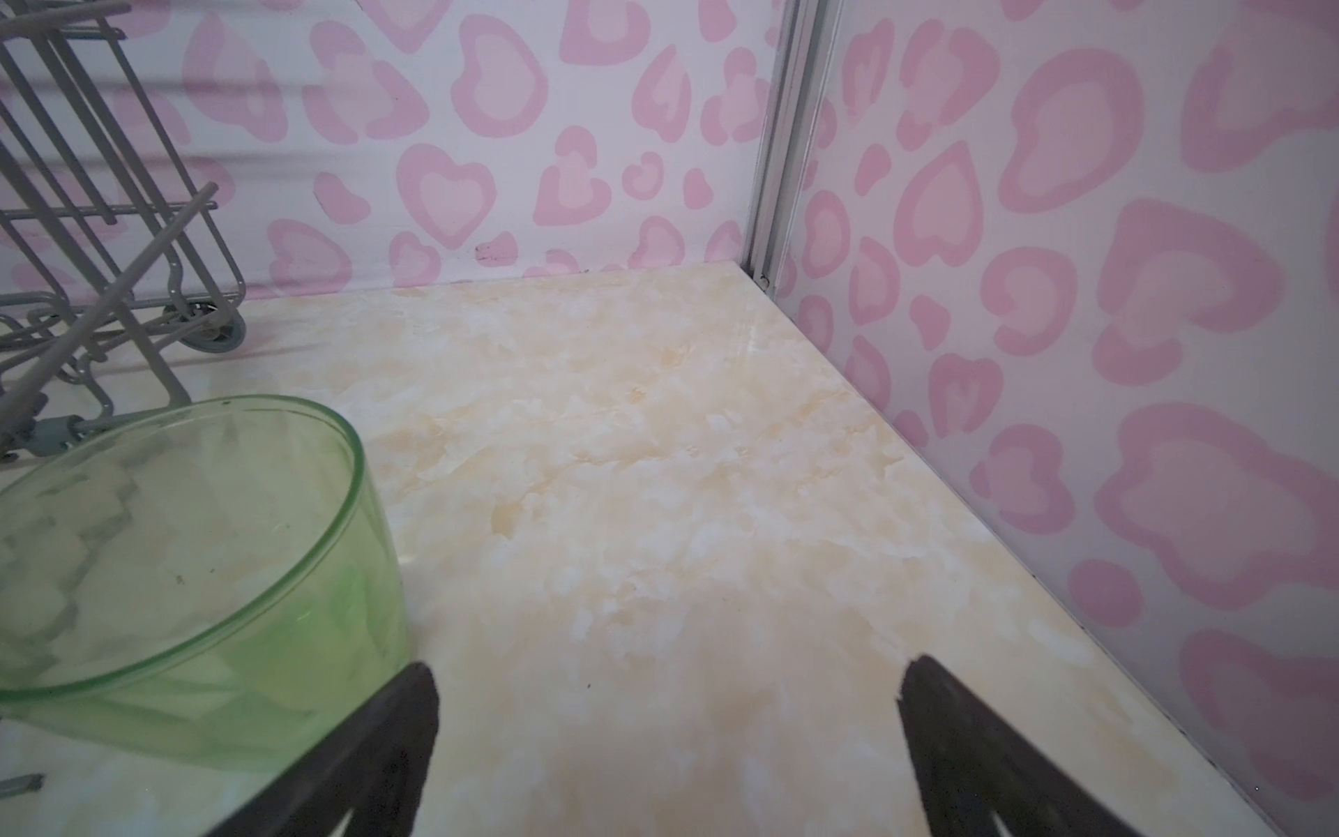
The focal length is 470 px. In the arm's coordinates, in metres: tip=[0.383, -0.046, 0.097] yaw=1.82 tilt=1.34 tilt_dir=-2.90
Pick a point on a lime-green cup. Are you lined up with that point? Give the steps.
Lime-green cup: pixel (230, 510)
Where the gripper would land if it went straight down: (646, 815)
Gap right in the image ≈ -0.142 m
Gap up in the image ≈ 0.063 m
Image right, in the arm's axes = (cos(yaw), sin(yaw)) = (cos(1.82), sin(1.82)) = (-0.247, 0.969)
Image up, in the arm's axes = (-sin(yaw), cos(yaw)) = (-0.969, -0.247)
Move = gap right × image right + gap up × image up = -0.142 × (-0.247, 0.969) + 0.063 × (-0.969, -0.247) = (-0.026, -0.153) m
Target = tip + move = (0.383, -0.046) + (-0.026, -0.153) = (0.357, -0.199) m
Distance to move = √((-0.026)² + (-0.153)²) = 0.155 m
Lined up (within 0.02 m)? 0.155 ≥ 0.02, so no
